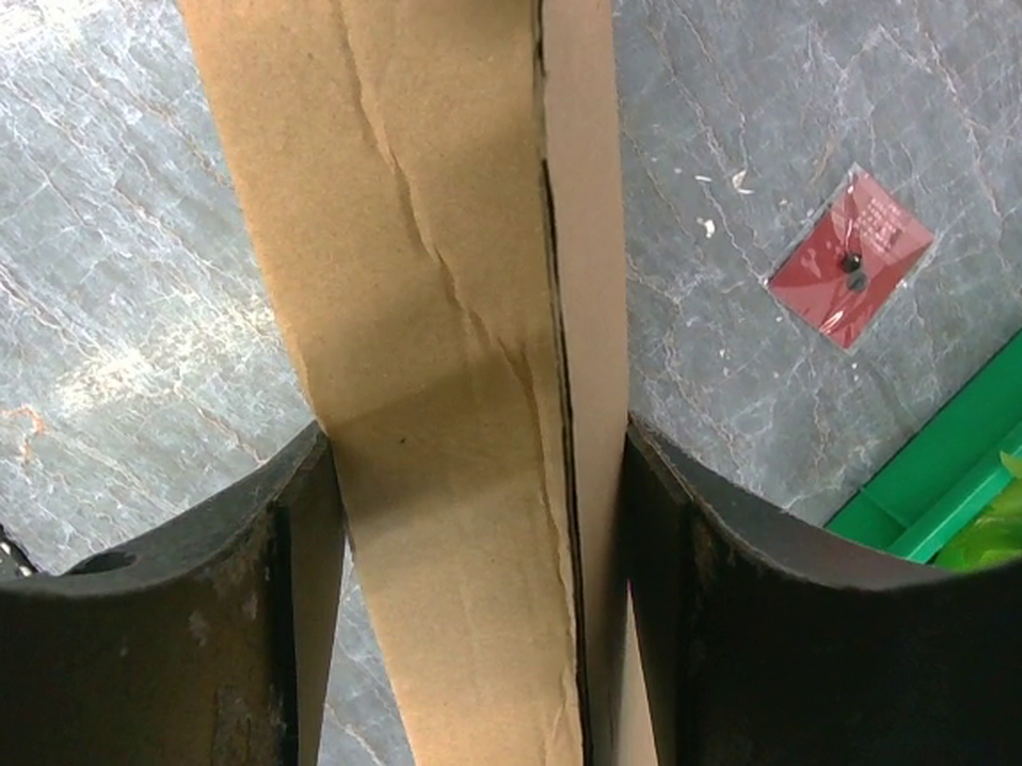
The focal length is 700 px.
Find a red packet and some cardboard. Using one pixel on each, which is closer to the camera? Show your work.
Red packet: pixel (866, 240), depth: about 33.0 cm
Cardboard: pixel (409, 80), depth: about 9.9 cm
Depths: 9.9 < 33.0
Closer to the camera: cardboard
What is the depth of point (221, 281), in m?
0.293
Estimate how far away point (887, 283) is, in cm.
34.2
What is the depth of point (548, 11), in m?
0.096
